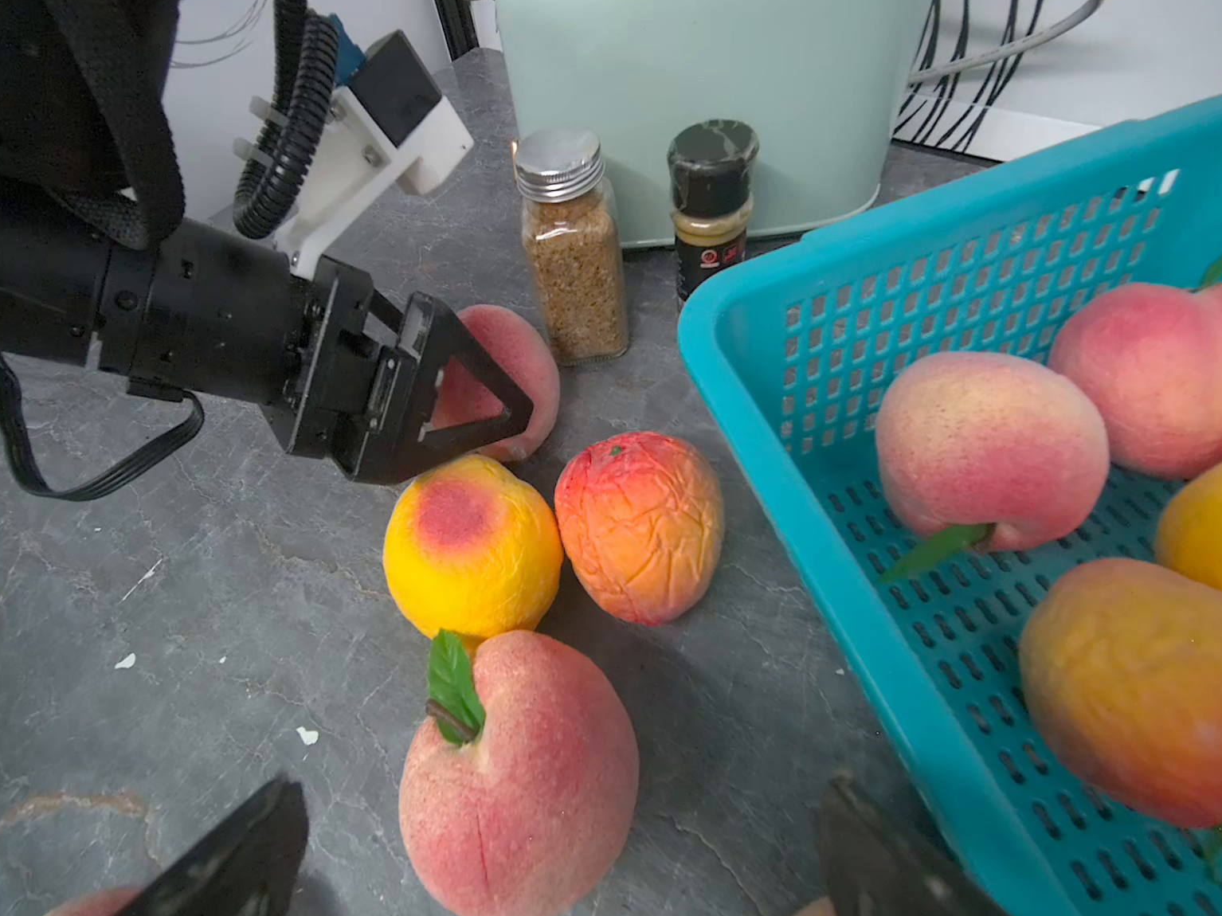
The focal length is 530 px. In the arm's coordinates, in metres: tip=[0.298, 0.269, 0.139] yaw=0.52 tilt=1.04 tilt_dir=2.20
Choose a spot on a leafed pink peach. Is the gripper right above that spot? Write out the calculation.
Leafed pink peach: at (517, 778)
Going straight down, the gripper lands at: (613, 771)
Offset right in the picture ≈ -0.027 m
Offset up in the picture ≈ -0.002 m
Picture right, in the arm's axes = (cos(yaw), sin(yaw)) = (cos(0.52), sin(0.52)) = (0.868, 0.497)
Picture up, in the arm's axes = (-sin(yaw), cos(yaw)) = (-0.497, 0.868)
Move = offset right × picture right + offset up × picture up = -0.027 × (0.868, 0.497) + (-0.002) × (-0.497, 0.868) = (-0.022, -0.015) m
Target = tip + move = (0.298, 0.269) + (-0.022, -0.015) = (0.276, 0.254) m
Distance to move = √((-0.022)² + (-0.015)²) = 0.027 m
Lined up (within 0.02 m)? 0.027 ≥ 0.02, so no
